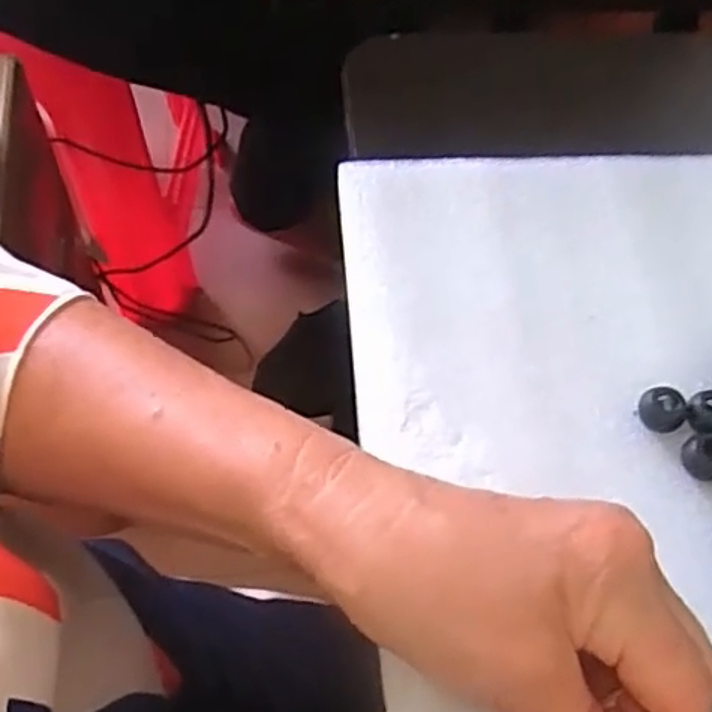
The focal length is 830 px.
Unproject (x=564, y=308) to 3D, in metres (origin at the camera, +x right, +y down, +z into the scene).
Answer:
(0.086, -0.020, 0.346)

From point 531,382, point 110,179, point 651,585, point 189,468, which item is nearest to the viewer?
point 651,585

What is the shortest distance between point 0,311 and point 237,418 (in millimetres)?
106

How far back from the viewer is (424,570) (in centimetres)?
22.2

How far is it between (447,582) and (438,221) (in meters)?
0.19

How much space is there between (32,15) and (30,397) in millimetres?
648

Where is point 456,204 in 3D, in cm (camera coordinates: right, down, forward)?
(4.4, -6.6, 37.0)

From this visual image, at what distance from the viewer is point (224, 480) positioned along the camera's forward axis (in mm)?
250

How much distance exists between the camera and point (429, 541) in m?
0.23

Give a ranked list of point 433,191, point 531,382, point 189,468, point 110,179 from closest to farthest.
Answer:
point 189,468
point 531,382
point 433,191
point 110,179

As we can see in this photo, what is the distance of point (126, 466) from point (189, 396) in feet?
0.10

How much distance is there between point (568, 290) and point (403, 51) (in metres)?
0.18

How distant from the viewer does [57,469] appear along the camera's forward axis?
29.2 cm

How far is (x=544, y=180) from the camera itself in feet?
1.25

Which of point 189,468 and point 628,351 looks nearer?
point 189,468

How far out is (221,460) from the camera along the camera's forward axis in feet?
0.82

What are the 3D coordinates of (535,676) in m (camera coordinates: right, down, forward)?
(0.047, 0.084, 0.213)

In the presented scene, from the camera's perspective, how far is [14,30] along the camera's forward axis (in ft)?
2.69

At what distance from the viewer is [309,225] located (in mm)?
1232

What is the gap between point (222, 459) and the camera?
9.89 inches

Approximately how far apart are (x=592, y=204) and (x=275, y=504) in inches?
8.55

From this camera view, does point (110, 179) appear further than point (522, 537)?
Yes
